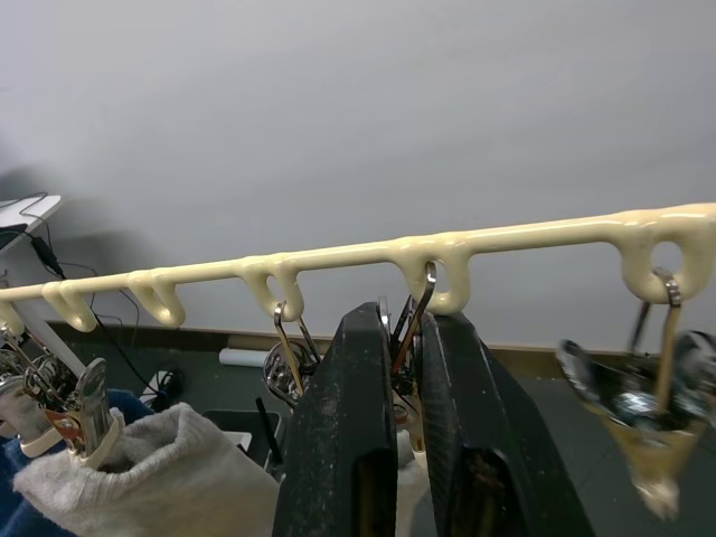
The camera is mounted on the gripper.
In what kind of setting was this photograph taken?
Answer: It was taken indoors, beside a plain, light-coloured wall.
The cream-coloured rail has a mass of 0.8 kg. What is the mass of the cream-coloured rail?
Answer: The mass of the cream-coloured rail is 0.8 kg.
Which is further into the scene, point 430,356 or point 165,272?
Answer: Point 165,272
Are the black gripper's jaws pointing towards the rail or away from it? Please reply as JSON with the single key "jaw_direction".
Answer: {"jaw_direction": "towards the rail"}
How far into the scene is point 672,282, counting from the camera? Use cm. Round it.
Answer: 9cm
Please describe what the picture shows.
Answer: A black two-fingered gripper is positioned near a cream-coloured rail with hooks from which metal utensils and fabric items hang, in front of a plain pale wall.
